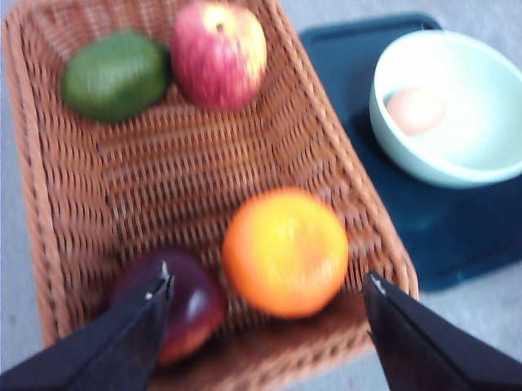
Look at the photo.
If the image is split into two equal columns numbered 0 and 1 from the right, which holds the basket located at <160, 178>, column 0 or column 1?
=> Column 1
Is a left pan the correct fix for the basket located at <160, 178> being off-centre?
=> Yes
